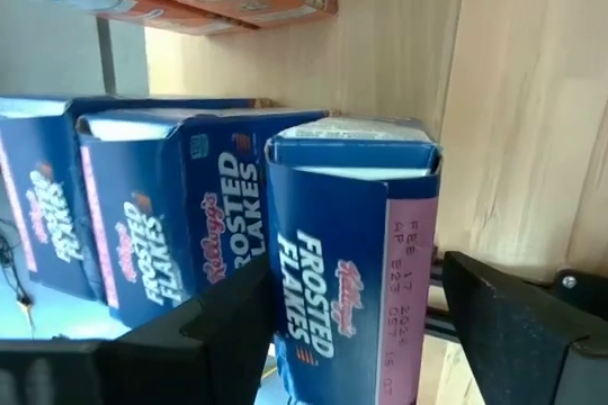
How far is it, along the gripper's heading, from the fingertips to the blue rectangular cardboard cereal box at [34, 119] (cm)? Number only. 1.5
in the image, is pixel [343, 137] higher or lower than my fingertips higher
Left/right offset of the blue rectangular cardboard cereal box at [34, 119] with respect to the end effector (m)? 0.101 to the left
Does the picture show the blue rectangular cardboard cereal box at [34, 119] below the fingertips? no
